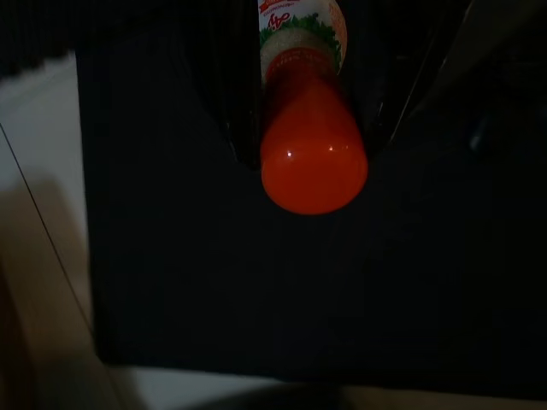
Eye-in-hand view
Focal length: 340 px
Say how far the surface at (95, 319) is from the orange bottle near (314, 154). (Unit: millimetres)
They're about 856 millimetres apart.
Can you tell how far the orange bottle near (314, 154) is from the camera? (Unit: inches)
Maybe 2.9 inches.
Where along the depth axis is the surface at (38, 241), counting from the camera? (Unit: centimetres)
Estimated at 76.2 centimetres.
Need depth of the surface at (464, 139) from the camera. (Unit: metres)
Roughly 0.593 metres from the viewpoint.
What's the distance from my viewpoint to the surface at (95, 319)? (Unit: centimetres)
That's 77.5 centimetres.
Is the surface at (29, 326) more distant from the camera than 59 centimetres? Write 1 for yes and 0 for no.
1
